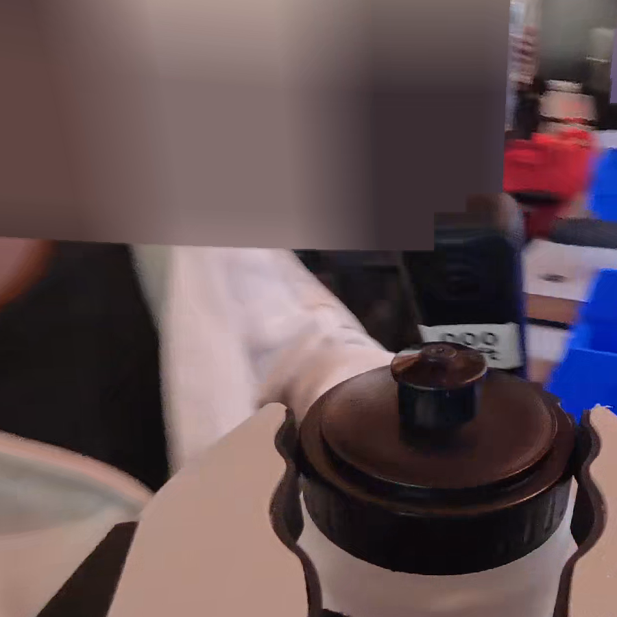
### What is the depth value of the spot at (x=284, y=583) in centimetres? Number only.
7.4

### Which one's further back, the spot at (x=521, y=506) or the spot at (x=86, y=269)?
spot at (x=86, y=269)

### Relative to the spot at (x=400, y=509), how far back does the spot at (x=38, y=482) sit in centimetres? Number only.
13.4

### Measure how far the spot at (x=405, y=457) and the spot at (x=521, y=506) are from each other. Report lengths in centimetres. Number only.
2.5

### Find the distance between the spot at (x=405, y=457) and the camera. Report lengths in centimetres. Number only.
10.8

